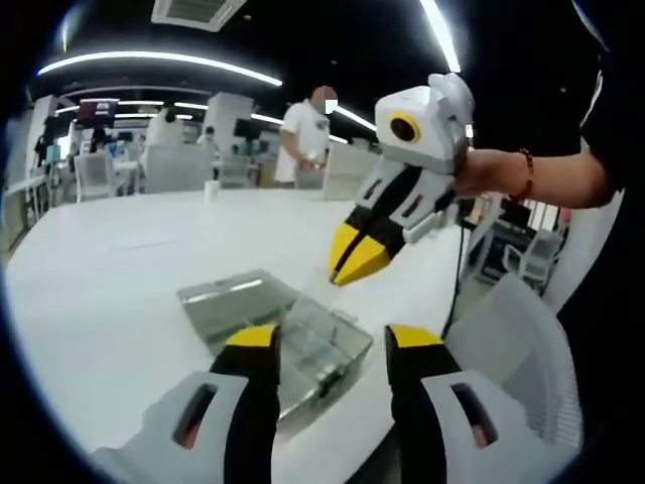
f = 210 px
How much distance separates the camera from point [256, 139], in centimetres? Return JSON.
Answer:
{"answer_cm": 368.2}
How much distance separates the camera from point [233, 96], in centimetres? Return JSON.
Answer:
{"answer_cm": 397.4}
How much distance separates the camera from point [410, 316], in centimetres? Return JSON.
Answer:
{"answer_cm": 36.5}
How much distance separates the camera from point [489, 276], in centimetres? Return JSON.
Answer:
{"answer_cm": 239.0}
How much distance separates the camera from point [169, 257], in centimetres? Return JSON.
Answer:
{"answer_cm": 36.7}
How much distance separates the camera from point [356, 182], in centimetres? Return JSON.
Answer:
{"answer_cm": 144.7}
